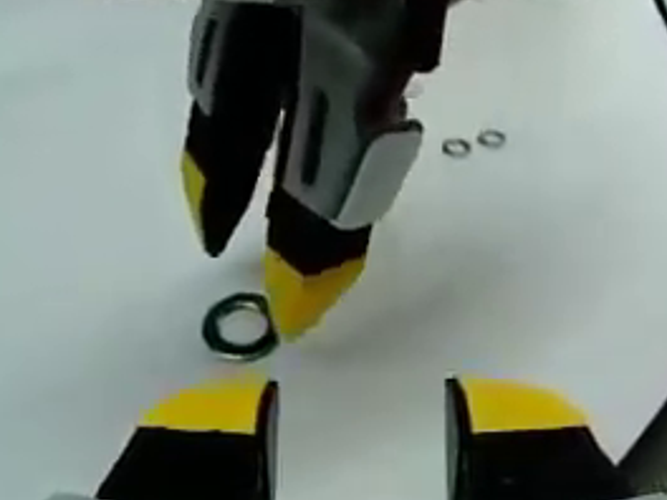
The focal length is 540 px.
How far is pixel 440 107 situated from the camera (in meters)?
0.363

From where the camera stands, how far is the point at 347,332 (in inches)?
9.06

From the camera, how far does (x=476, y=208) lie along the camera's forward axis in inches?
11.21

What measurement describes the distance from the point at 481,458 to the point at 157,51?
464 mm

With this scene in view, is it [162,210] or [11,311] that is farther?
[162,210]

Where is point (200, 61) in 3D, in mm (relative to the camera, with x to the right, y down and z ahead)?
(-47, -65, 175)

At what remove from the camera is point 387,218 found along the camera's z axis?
28.1 centimetres

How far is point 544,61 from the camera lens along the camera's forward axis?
0.419 meters

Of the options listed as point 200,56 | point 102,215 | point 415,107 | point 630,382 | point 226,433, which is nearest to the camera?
point 226,433

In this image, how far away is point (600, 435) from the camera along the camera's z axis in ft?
0.607

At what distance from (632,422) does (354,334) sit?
124mm

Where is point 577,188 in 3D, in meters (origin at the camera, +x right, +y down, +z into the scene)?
(0.145, -0.032, 0.293)

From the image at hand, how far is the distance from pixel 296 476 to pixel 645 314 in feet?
0.567

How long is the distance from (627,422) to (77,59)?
0.512 meters

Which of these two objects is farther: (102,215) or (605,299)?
(102,215)

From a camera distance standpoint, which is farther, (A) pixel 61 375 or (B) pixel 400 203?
(B) pixel 400 203

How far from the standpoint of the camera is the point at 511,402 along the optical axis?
99 millimetres

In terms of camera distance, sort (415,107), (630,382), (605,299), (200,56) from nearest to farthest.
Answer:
1. (200,56)
2. (630,382)
3. (605,299)
4. (415,107)

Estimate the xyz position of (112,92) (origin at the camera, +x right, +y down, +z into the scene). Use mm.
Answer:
(-181, -121, 393)

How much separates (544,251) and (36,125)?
0.364m

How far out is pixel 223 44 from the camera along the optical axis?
16.4 centimetres

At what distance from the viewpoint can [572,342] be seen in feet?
0.716

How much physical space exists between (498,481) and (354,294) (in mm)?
169
